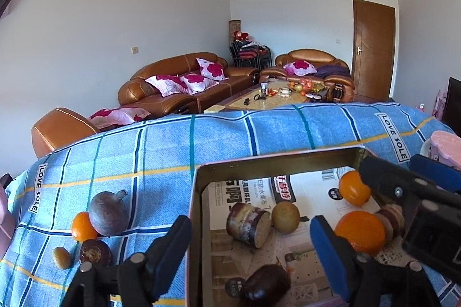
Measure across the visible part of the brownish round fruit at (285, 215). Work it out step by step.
Physical size ≈ 3.0 cm
Edges: (285, 201), (285, 234)
Size in pixels = 234 - 201 = 33 px
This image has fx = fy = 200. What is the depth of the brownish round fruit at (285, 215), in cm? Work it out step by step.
Depth = focal length * physical size / size in pixels = 200 * 3.0 / 33 = 18.2 cm
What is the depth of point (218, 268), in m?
0.15
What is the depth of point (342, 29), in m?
2.77
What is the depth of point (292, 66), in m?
2.88
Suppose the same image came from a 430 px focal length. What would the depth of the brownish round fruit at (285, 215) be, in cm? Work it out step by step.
Depth = focal length * physical size / size in pixels = 430 * 3.0 / 33 = 39.1 cm
